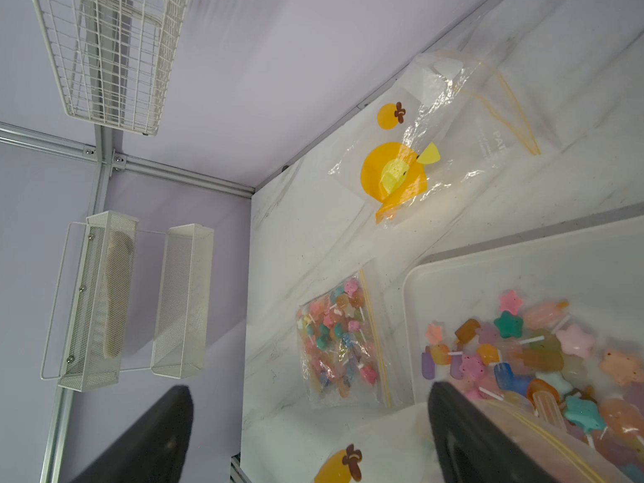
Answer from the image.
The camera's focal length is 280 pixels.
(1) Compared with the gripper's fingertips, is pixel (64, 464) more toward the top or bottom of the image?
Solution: Pixel (64, 464) is nearer the bottom of the image than the gripper's fingertips.
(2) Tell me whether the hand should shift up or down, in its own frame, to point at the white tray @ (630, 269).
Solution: The gripper should go down.
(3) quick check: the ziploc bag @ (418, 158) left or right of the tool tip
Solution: Easy: right.
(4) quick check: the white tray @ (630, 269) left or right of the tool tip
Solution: Easy: right.
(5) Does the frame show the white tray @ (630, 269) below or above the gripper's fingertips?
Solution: In the frame, the white tray @ (630, 269) is above the gripper's fingertips.
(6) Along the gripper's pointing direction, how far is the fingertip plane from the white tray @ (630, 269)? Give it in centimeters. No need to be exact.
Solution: It's 12 cm.
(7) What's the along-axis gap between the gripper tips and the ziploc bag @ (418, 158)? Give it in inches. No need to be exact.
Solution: 11 in in the pointing direction.
